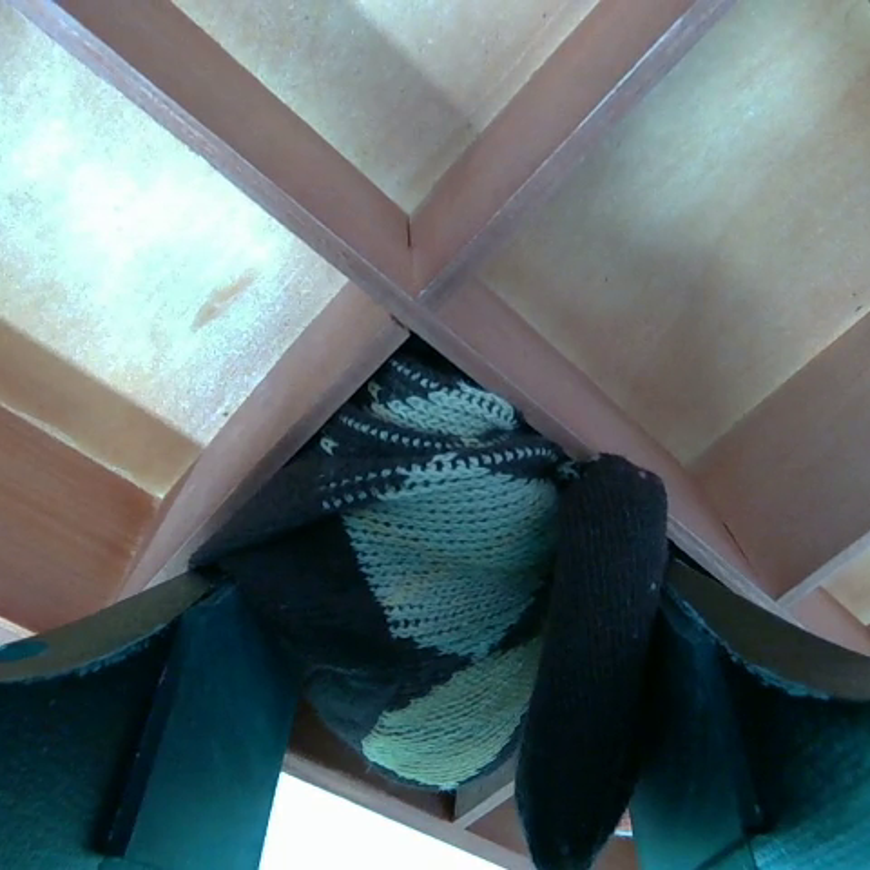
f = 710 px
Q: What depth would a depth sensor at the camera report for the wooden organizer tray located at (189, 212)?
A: 12.8 cm.
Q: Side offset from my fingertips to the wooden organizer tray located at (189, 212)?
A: 4.8 cm left.
